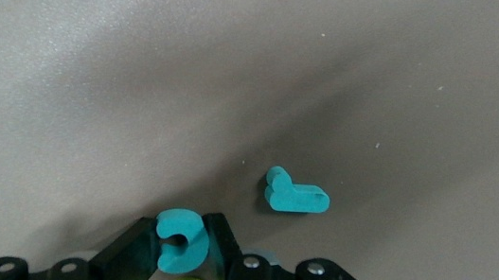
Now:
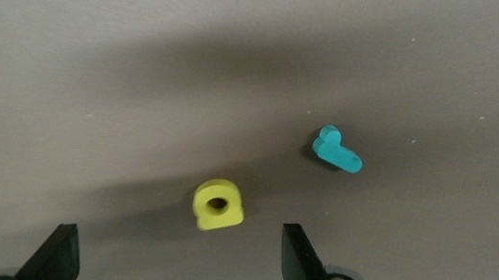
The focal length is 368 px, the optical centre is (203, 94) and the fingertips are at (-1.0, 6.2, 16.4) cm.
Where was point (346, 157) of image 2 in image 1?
[307, 197]
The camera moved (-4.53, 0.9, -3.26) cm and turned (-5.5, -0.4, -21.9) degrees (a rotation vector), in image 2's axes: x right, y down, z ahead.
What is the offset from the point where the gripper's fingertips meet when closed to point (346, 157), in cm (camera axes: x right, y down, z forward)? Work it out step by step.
Match in image 1: (307, 197)
Lens distortion: small
Without the rotation = (307, 197) rotated by (5.5, 0.4, 21.9) degrees = (269, 191)
Parallax in x = 269 - 346 = -77 px
Pixels from centre = 269 - 203 = 66 px
Depth = (focal length * move right - pixels from centre * move ahead) / parallax = (368 * (-4.53) - 66 * (-3.26)) / (-77) = (-1667.04 - (-215.16)) / (-77) = -1451.88 / (-77) = 18.9 cm
Right of the camera = (x - centre x) * depth / focal length = (346 - 203) * 18.9 / 368 = 7.3 cm
Down from the camera = (y - centre y) * depth / focal length = (157 - 94) * 18.9 / 368 = 3.2 cm
From the fingertips = (right, down, depth) - fingertips = (7.3, 3.2, 18.9) - (-1.0, 6.2, 16.4) = (8.3, -3.0, 2.5) cm
Would closing now pinch that exact spot? no
